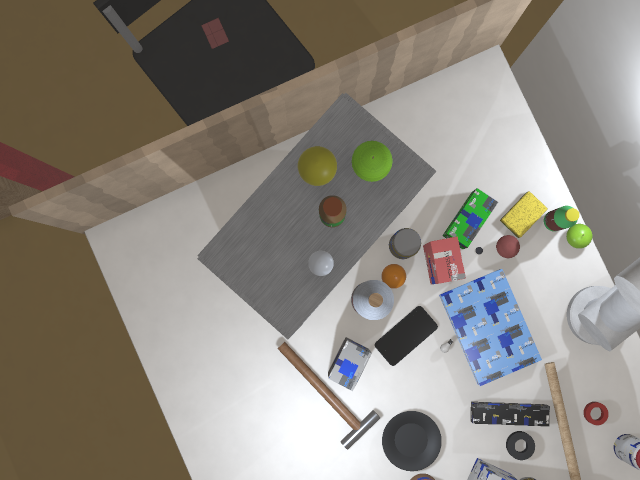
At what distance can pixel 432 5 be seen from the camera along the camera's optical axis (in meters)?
2.993

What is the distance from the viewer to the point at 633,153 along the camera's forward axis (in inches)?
77.55

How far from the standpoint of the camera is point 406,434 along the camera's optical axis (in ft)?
6.444

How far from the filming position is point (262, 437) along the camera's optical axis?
1.972 m

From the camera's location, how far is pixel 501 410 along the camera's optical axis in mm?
1933

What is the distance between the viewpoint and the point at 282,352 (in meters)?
1.964

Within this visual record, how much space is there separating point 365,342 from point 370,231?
658 mm

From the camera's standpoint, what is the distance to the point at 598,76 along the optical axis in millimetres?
1970

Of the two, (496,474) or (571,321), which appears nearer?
(496,474)

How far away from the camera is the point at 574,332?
1959 millimetres

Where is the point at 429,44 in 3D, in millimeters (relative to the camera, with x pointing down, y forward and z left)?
(-417, 1722, -233)

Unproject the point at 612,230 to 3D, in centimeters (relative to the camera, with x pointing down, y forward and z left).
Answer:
(-2.7, 232.3, -84.1)

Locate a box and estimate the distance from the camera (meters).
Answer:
(470, 218), 1.926 meters

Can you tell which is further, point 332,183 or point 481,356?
point 481,356

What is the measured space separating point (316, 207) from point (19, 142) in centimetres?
195.6

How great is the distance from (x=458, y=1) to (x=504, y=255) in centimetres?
139.0

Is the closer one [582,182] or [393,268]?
[393,268]

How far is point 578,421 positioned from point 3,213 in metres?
2.057
